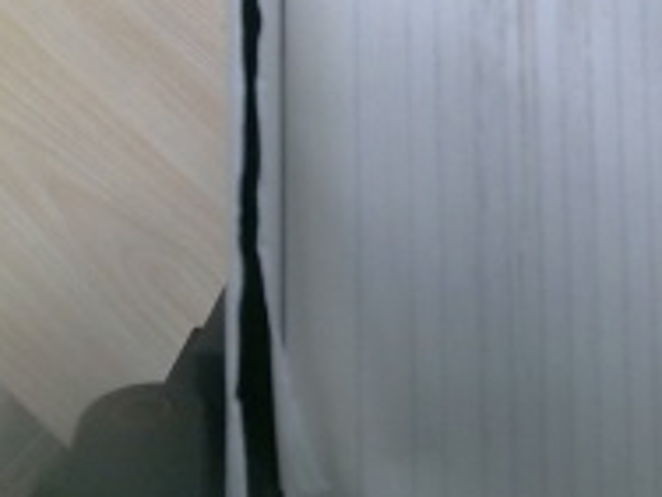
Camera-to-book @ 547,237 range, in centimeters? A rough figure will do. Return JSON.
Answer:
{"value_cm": 6}
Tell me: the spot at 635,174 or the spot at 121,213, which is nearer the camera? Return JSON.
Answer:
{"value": "spot at 635,174"}
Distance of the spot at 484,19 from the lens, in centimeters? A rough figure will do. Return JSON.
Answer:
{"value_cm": 6}
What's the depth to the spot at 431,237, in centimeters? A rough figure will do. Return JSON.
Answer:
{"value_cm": 6}
